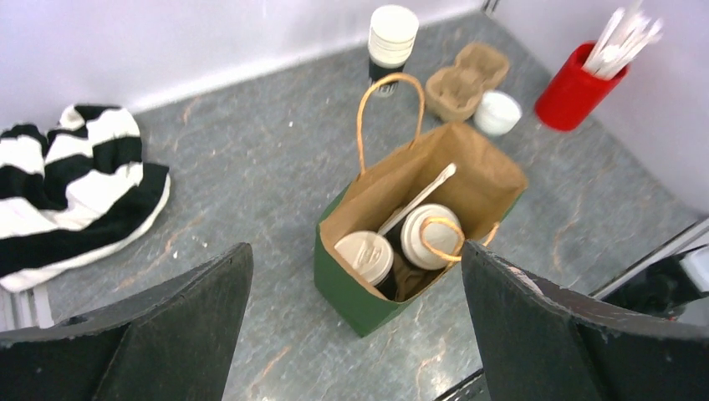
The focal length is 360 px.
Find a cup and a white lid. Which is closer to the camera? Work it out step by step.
Cup: at (395, 21), depth ≈ 66.0 cm
White lid: at (365, 250), depth ≈ 48.0 cm
Compare the depths: 48.0 < 66.0
Closer to the camera: white lid
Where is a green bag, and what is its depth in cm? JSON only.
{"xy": [481, 191], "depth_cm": 46.0}
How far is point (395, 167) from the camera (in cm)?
42.9
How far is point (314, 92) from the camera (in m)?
0.776
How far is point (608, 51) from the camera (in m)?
0.681
